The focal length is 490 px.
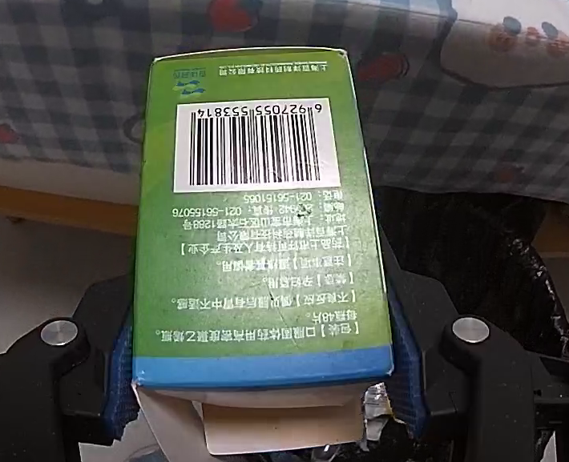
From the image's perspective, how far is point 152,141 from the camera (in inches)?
3.84

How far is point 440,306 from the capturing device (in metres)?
0.090

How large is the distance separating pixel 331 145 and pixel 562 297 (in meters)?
0.709

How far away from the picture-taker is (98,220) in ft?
1.509

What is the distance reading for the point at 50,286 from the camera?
0.582 m

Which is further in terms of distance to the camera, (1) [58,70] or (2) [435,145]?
(2) [435,145]

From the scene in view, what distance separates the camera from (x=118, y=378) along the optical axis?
7.7 cm

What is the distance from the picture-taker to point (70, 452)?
0.060 m

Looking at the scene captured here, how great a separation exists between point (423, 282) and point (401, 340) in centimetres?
1.6

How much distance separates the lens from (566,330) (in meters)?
0.358

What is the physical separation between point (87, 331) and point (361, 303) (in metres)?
0.049

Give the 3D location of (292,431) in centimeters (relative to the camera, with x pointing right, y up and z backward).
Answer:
(0.2, -4.2, -9.7)

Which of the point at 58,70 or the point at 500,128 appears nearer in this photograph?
the point at 58,70

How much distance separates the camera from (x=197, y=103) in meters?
0.101

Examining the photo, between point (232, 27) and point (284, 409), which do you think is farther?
point (232, 27)

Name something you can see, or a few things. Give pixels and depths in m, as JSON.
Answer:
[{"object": "green carton", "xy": [256, 214], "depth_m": 0.094}]

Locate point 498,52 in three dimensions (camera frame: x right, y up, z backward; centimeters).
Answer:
(10.8, 8.4, -21.7)

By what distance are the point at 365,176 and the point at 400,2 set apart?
0.144 m
